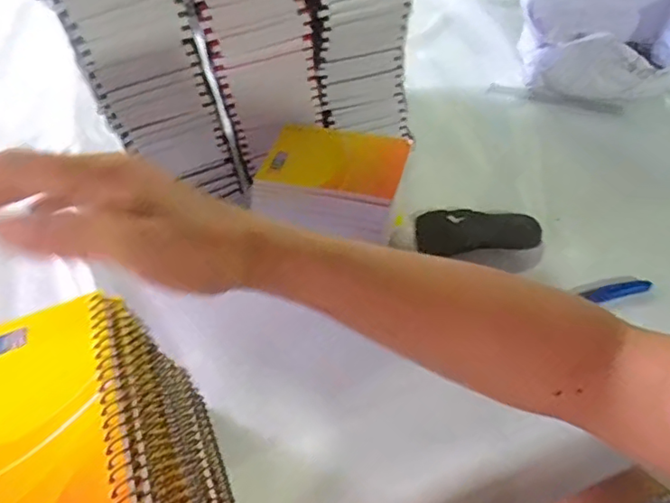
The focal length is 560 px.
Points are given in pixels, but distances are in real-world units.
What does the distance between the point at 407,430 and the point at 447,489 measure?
0.160ft

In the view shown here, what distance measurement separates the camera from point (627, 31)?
2.176 feet

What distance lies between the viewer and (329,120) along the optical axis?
0.58m

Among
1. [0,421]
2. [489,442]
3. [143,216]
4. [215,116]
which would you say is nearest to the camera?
[143,216]

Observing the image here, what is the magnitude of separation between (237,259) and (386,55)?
37.2 cm

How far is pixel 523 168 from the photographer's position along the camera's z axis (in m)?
0.62

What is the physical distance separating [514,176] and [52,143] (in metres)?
0.57

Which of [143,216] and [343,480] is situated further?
[343,480]

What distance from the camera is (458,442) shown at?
1.378 ft

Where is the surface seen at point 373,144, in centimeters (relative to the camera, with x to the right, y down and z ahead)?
(3.5, -10.0, 51.1)

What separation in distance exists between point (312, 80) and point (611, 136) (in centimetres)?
34.7

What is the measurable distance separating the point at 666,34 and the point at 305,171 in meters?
0.47

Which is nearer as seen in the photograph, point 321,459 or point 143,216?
point 143,216

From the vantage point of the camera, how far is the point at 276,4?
454mm

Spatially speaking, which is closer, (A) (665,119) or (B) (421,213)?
(B) (421,213)

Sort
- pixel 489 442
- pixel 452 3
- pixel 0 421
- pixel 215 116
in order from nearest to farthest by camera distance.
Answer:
pixel 0 421, pixel 489 442, pixel 215 116, pixel 452 3

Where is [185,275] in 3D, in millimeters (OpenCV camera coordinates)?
(-62, 10, 239)

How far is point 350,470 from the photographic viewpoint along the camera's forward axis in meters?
0.43

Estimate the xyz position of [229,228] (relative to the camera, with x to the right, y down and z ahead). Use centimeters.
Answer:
(-4.6, -1.0, 25.2)

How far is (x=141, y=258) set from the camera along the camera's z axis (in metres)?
0.23

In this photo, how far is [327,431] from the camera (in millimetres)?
438

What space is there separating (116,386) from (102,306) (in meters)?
0.05

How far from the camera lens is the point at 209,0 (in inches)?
17.16
